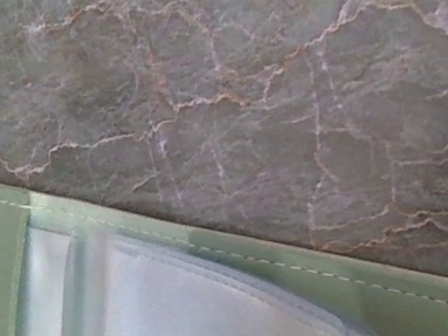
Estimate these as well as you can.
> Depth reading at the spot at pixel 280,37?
~9.8 centimeters.
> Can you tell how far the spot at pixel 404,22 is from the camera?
~8.7 centimeters.
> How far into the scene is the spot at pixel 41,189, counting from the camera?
~12.9 centimeters.
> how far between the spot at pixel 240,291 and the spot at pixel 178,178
~2.6 centimeters.
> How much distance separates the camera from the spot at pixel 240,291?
~10.5 centimeters.
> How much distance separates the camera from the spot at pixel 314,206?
~9.7 centimeters.
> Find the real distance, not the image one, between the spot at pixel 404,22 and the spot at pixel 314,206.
~3.5 centimeters.
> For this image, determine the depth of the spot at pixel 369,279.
~9.2 centimeters.
